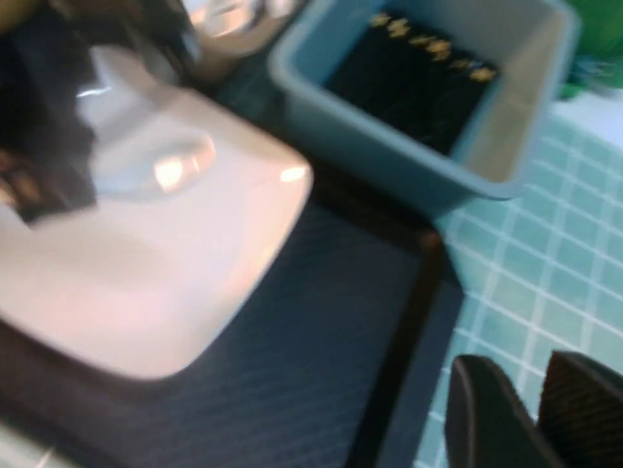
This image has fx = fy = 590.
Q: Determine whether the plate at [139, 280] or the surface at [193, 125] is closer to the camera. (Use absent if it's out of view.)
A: The plate at [139, 280]
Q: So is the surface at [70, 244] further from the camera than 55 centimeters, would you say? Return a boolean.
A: False
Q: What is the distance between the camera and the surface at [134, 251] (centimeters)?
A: Around 44.2 centimeters
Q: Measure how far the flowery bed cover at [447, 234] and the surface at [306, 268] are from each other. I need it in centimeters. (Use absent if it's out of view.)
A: absent
